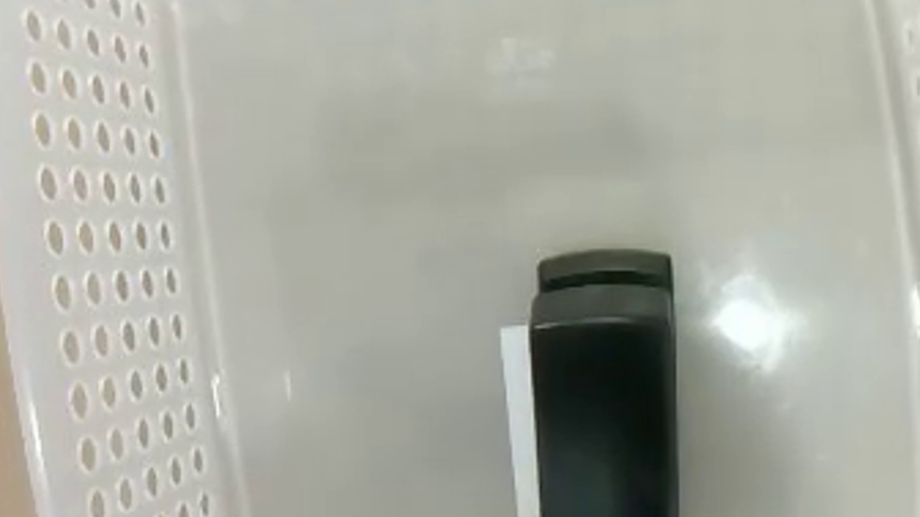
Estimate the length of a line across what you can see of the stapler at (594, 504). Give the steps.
Actual size ~ 2.9 cm
Endpoints: (537, 506), (676, 503)
Size in the image = sqrt((676 - 537)**2 + (506 - 503)**2) = 139 px
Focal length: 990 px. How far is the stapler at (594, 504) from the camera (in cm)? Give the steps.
Depth = focal length * actual size / size in the image = 990 * 2.9 / 139 = 20.7 cm
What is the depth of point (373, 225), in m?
0.253
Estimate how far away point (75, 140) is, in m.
0.218
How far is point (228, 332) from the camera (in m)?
0.263
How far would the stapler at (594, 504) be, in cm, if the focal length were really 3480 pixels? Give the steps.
Depth = focal length * actual size / size in the image = 3480 * 2.9 / 139 = 72.6 cm
